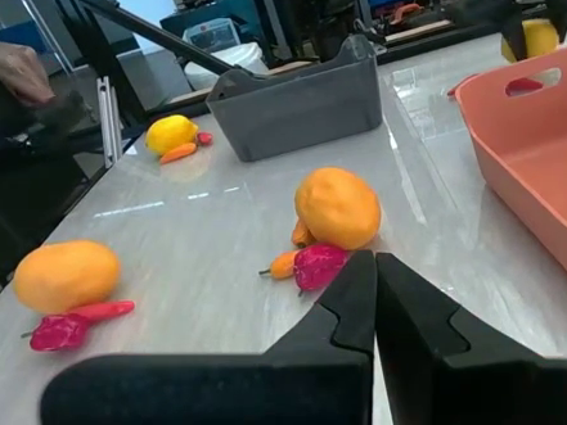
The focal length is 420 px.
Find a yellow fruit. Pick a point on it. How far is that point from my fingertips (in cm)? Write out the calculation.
Where the fingertips would meet: at (379, 266), depth ≈ 10.9 cm
Yellow fruit: at (67, 276), depth ≈ 31.0 cm
Ahead = object depth - fingertip depth = 31.0 - 10.9 = 20.1 cm
Right of the fingertips ≈ -21.4 cm
Down from the fingertips ≈ 4.2 cm
Distance = √(ahead² + right² + down²) = √(20.1² + (-21.4)² + 4.2²) = 29.7 cm
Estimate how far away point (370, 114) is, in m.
0.472
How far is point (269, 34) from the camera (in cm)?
241.0
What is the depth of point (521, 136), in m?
0.352
